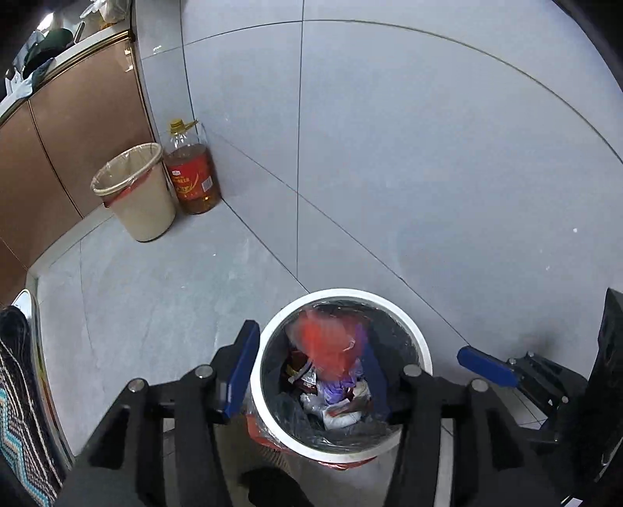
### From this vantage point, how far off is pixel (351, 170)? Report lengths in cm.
28.7 centimetres

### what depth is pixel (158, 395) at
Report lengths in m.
0.063 metres

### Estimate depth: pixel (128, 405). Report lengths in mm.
50 millimetres

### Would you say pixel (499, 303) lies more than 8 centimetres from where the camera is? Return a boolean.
true

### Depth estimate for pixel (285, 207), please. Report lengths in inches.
19.4 inches

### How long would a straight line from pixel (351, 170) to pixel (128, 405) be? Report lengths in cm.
30.9 centimetres

